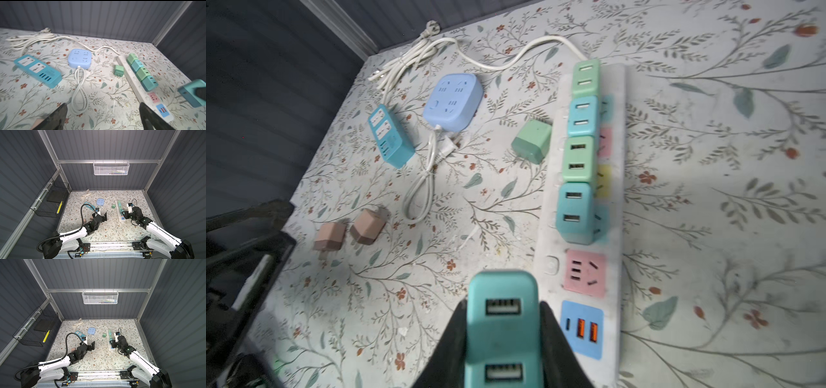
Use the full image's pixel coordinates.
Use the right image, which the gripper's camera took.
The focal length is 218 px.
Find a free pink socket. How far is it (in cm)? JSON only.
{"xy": [584, 273], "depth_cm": 19.4}
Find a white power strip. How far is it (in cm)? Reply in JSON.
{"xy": [617, 134], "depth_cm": 22.7}
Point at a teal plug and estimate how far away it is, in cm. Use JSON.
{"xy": [500, 321], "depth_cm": 7.5}
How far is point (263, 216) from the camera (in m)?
0.217
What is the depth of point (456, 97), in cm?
36.7
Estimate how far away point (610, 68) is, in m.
0.261
